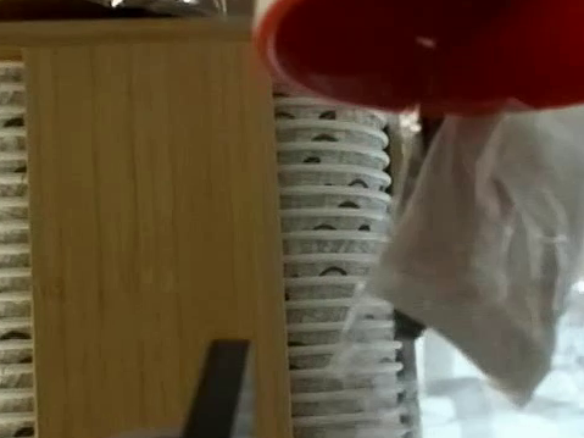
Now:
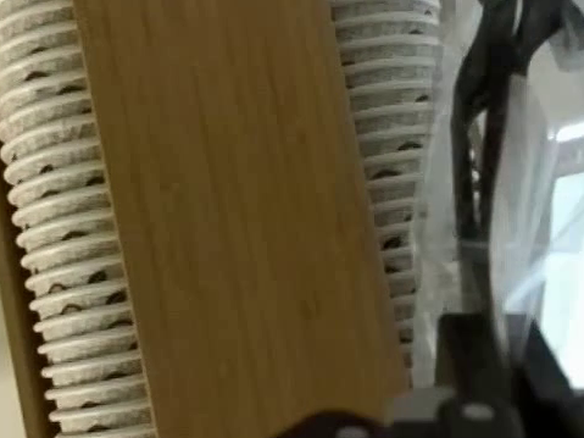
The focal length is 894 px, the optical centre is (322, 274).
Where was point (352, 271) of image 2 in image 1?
out of view
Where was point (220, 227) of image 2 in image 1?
out of view
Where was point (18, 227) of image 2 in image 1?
out of view
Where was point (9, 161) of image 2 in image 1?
out of view
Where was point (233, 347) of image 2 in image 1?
out of view
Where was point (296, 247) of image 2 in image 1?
out of view
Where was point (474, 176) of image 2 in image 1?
moved
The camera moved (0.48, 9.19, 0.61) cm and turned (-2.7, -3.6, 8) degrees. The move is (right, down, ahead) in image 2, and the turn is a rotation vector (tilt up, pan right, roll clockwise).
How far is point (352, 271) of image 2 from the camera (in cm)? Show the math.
Same point in image 1: out of view, so can't triangulate
Depth by eye ≈ 33.1 cm
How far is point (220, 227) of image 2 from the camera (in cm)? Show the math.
Same point in image 1: out of view, so can't triangulate
Depth by eye ≈ 32.7 cm
